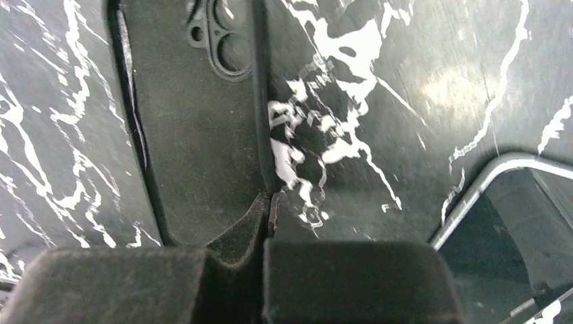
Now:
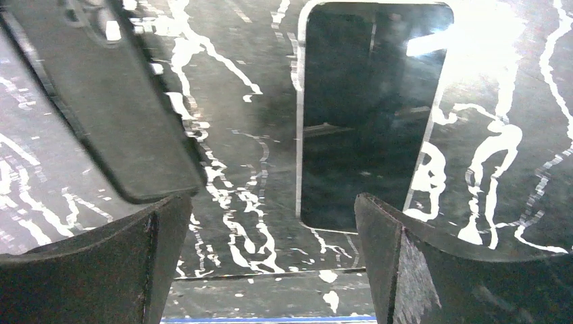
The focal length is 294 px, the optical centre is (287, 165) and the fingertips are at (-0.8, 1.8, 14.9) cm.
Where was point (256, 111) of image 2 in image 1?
[386, 220]
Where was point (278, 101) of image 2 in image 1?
[415, 219]
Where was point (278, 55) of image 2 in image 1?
[439, 183]
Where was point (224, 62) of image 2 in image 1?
[379, 173]
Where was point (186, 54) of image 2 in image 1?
[339, 154]
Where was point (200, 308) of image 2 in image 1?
out of view
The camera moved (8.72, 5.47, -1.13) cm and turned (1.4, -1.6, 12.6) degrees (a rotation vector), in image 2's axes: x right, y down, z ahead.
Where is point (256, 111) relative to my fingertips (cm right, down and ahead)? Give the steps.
Same point in image 1: (386, 220)
Lens distortion: small
With the camera's turn undone = (386, 220) rotated by (-1.4, 1.6, -12.6) degrees = (406, 204)
Shift in x = 406 - 256 = 150 px
Pixels from centre = 406 - 287 = 119 px
Depth = (focal length * move right - pixels from centre * move ahead) / shift = (294 * 8.72 - 119 * (-1.13)) / 150 = (2563.68 - (-134.47)) / 150 = 2698.15 / 150 = 18.0 cm
Right of the camera = (x - centre x) * depth / focal length = (256 - 287) * 18.0 / 294 = -1.9 cm
Down from the camera = (y - centre y) * depth / focal length = (111 - 165) * 18.0 / 294 = -3.3 cm
Offset = (right, down, depth) - fingertips = (-1.9, -3.3, 18.0) - (-0.8, 1.8, 14.9) = (-1.1, -5.1, 3.1) cm
Would closing now pinch that exact spot? no
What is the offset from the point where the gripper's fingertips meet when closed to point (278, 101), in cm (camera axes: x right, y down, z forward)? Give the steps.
Same point in image 1: (415, 219)
Lens distortion: small
With the camera's turn undone = (415, 219) rotated by (-1.4, 1.6, -12.6) degrees = (435, 196)
Shift in x = 435 - 278 = 157 px
Pixels from centre = 435 - 287 = 148 px
Depth = (focal length * move right - pixels from centre * move ahead) / shift = (294 * 8.72 - 148 * (-1.13)) / 157 = (2563.68 - (-167.24)) / 157 = 2730.92 / 157 = 17.4 cm
Right of the camera = (x - centre x) * depth / focal length = (278 - 287) * 17.4 / 294 = -0.5 cm
Down from the camera = (y - centre y) * depth / focal length = (101 - 165) * 17.4 / 294 = -3.8 cm
Offset = (right, down, depth) - fingertips = (-0.5, -3.8, 17.4) - (-0.8, 1.8, 14.9) = (0.3, -5.6, 2.5) cm
Would closing now pinch that exact spot? no
